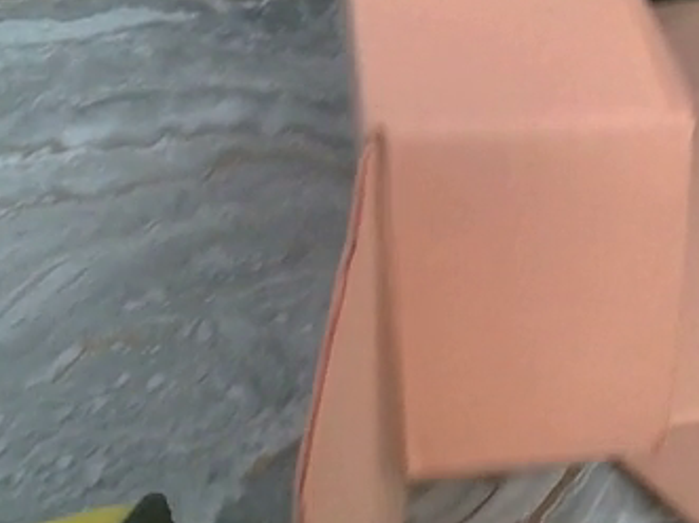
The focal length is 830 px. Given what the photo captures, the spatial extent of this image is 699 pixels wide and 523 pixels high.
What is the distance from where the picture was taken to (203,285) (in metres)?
0.21

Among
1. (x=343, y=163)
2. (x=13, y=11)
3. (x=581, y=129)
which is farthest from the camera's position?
(x=13, y=11)

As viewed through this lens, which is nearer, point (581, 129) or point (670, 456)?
point (581, 129)

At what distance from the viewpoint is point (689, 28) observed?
0.24 metres

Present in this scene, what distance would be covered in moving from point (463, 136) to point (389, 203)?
1.1 centimetres

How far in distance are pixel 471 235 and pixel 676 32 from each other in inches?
7.23

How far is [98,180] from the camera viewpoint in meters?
0.23

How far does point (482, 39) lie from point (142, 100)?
0.17 m

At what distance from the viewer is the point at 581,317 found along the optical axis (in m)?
0.10

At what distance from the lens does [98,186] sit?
0.23 meters

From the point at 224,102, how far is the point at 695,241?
136 millimetres

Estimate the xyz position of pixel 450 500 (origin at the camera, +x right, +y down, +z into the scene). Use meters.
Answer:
(0.021, 0.049, 0.169)

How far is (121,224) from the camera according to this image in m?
0.22

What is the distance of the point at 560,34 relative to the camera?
98mm

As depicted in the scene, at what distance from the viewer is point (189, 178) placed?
228mm

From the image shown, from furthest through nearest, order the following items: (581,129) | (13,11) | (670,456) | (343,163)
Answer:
1. (13,11)
2. (343,163)
3. (670,456)
4. (581,129)

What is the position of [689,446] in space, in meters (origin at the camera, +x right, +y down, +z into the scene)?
(0.072, 0.039, 0.170)

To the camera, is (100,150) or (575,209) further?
(100,150)

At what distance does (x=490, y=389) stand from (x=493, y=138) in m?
0.03

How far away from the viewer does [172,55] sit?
0.26 meters

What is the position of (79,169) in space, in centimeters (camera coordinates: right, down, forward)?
(-7.4, -2.5, 23.4)

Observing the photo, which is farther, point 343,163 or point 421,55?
point 343,163
